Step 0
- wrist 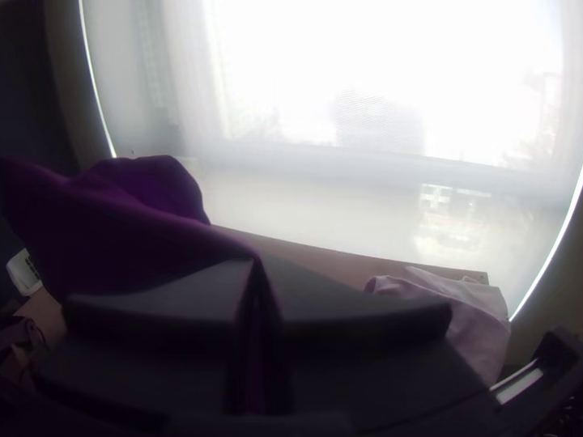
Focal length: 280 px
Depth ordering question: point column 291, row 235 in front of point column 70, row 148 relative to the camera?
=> yes
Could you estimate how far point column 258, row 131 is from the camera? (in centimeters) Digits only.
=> 81.1
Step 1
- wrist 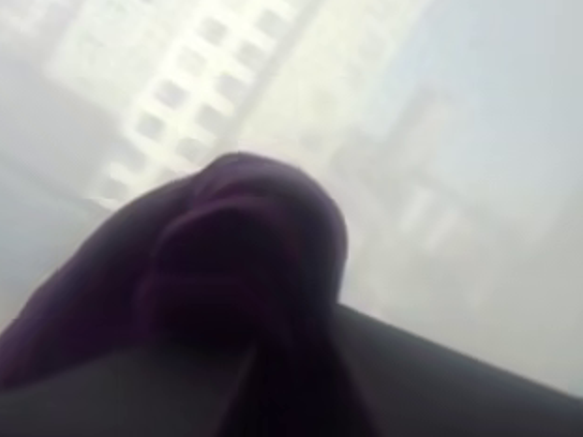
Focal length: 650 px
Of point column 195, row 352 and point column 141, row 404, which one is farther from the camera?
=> point column 195, row 352
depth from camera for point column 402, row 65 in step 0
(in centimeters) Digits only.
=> 55.7
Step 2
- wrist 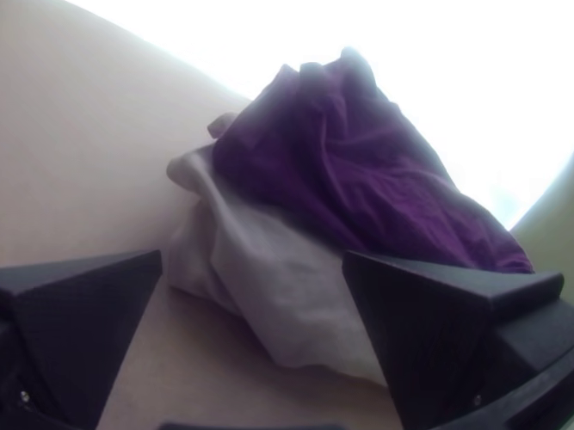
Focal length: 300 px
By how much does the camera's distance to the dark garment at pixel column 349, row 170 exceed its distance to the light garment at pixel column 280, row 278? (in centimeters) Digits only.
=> 3.7
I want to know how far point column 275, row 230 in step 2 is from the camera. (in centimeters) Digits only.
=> 17.8
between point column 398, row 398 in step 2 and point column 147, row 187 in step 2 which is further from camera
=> point column 147, row 187 in step 2
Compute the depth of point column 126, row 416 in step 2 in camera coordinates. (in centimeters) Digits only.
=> 10.8
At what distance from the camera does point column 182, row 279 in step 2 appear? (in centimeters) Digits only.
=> 17.8
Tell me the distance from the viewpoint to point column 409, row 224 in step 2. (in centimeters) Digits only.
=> 19.0
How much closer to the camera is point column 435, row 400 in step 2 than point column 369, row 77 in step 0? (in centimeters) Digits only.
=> 55.1
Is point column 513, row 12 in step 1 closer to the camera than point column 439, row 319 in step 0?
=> no
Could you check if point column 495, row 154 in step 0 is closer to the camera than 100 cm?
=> yes
